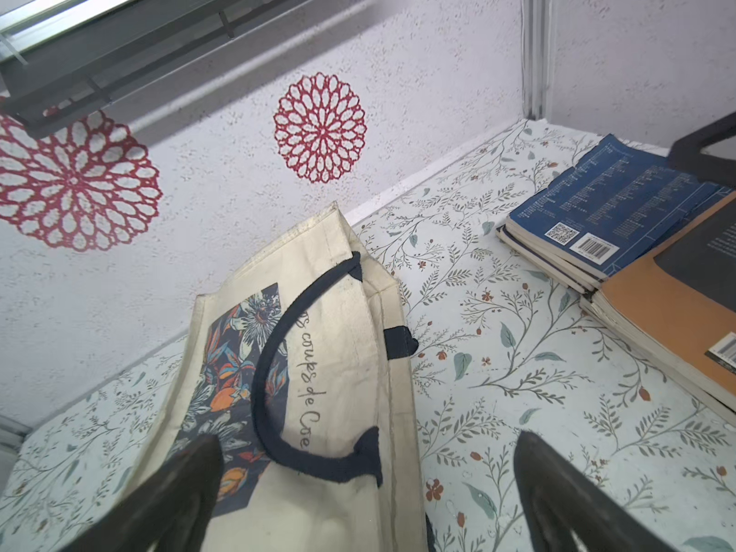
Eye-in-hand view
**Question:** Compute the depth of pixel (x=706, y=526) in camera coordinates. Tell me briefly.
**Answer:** Roughly 210 mm from the viewpoint.

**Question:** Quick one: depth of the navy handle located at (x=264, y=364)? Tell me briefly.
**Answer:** The camera is 319 mm from the navy handle located at (x=264, y=364).

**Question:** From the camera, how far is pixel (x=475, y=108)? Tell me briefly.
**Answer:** Somewhere near 627 mm.

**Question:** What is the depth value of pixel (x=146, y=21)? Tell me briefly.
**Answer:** Looks like 334 mm.

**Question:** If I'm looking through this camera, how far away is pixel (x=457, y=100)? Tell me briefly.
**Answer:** I'd estimate 603 mm.

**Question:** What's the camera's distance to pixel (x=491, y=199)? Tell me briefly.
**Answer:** Maybe 516 mm.

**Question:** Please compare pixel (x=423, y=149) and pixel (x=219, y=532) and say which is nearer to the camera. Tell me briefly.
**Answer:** Pretty sure it's pixel (x=219, y=532).

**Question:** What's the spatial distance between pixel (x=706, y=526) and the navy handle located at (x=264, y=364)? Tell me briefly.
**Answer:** Just about 365 mm.

